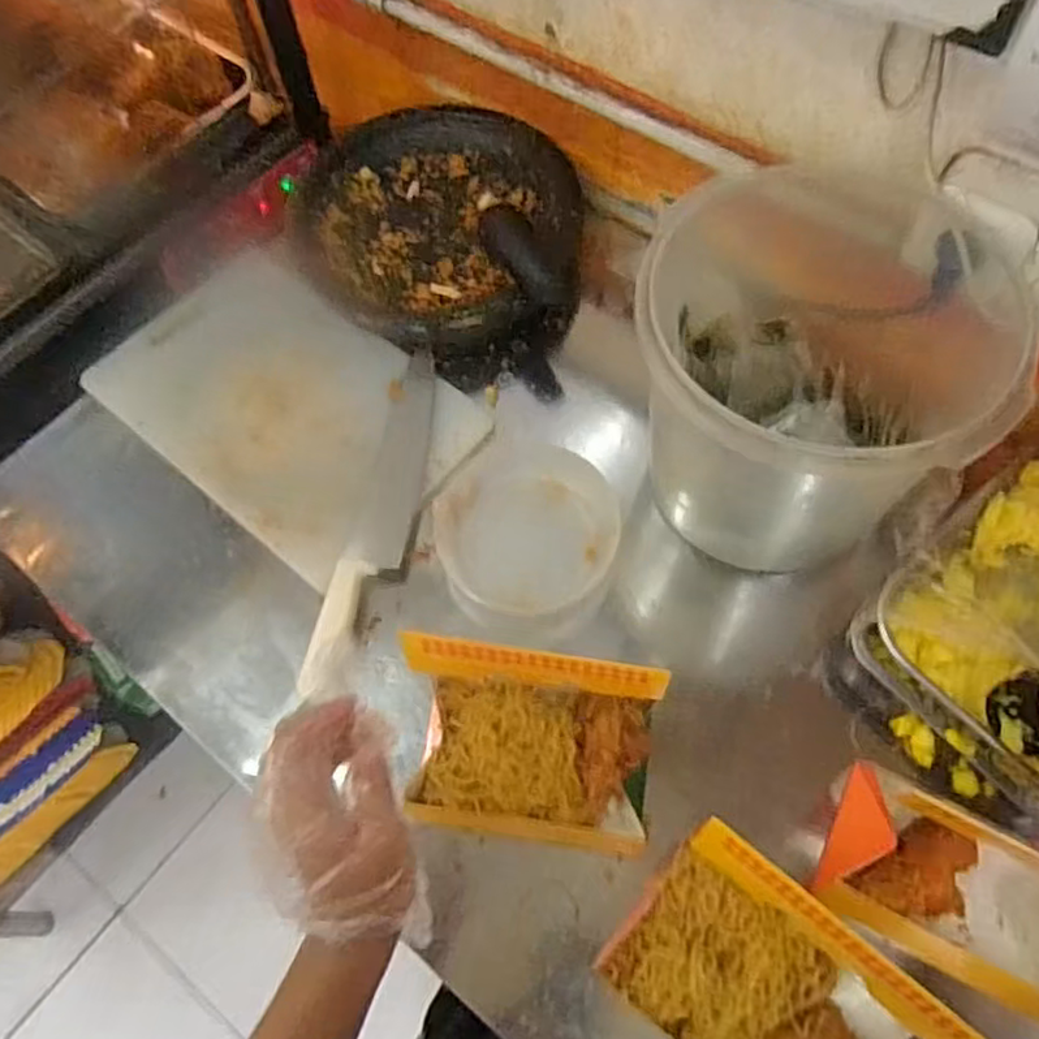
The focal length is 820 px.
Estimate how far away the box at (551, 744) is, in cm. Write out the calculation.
Endpoints: (400, 643), (669, 684)
Physical size ≈ 19.0 cm
Size in pixels = √((669 - 400)² + (684 - 643)²) = 272 px
Distance from the camera = focal length × physical size / size in pixels = 820 × 19.0 / 272 = 57.3 cm
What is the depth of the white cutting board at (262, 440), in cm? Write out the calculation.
Endpoints: (194, 289), (428, 493)
Physical size ≈ 30.2 cm
Size in pixels = √((428 - 194)² + (493 - 289)²) = 310 px
Distance from the camera = focal length × physical size / size in pixels = 820 × 30.2 / 310 = 79.9 cm
